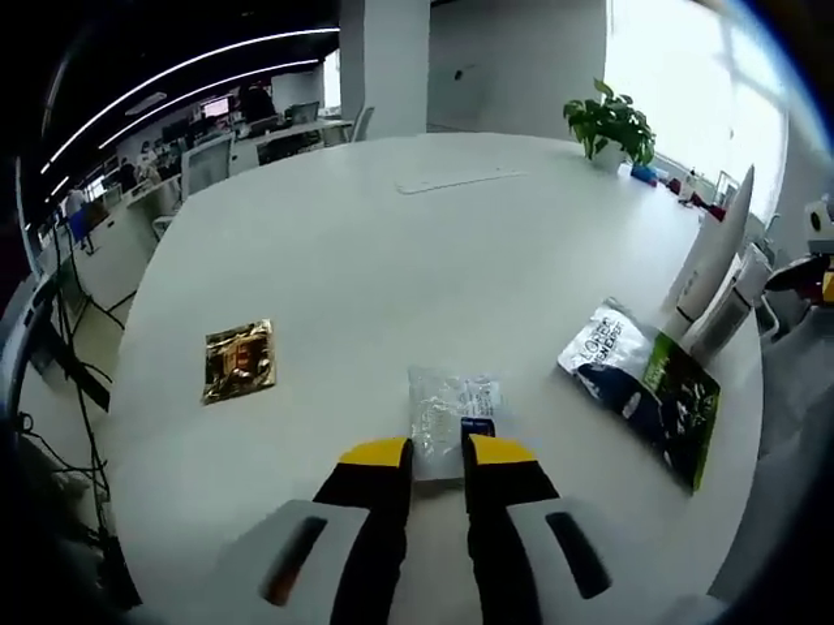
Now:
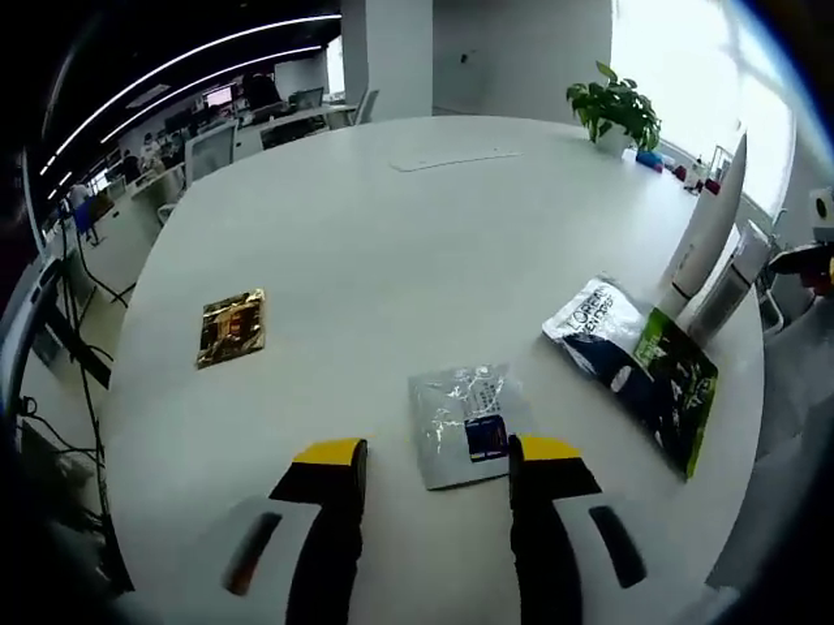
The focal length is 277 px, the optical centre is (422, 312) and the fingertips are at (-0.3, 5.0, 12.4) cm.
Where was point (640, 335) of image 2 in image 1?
[648, 360]
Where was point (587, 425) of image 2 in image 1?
[598, 451]
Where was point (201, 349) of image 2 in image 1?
[207, 383]
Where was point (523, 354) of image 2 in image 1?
[538, 387]
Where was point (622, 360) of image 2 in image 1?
[632, 386]
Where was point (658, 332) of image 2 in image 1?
[664, 356]
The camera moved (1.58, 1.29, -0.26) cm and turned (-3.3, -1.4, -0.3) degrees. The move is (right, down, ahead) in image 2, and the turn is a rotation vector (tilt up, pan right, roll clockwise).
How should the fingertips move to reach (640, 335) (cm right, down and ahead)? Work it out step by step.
Match in image 1: (648, 360)
Lens distortion: too large to triangulate
Depth ~ 16.4 cm
Right of the camera ~ 16.8 cm
Down from the camera ~ 1.8 cm
Offset = (right, down, depth) - fingertips = (16.8, 1.8, 16.4) - (-0.3, 5.0, 12.4) = (17.1, -3.2, 4.0) cm
Would closing now pinch that exact spot? no
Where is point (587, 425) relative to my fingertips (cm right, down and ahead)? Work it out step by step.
Match in image 1: (598, 451)
Lens distortion: too large to triangulate
Depth ~ 13.0 cm
Right of the camera ~ 9.5 cm
Down from the camera ~ 6.5 cm
Offset = (right, down, depth) - fingertips = (9.5, 6.5, 13.0) - (-0.3, 5.0, 12.4) = (9.8, 1.5, 0.6) cm
Would closing now pinch that exact spot? no
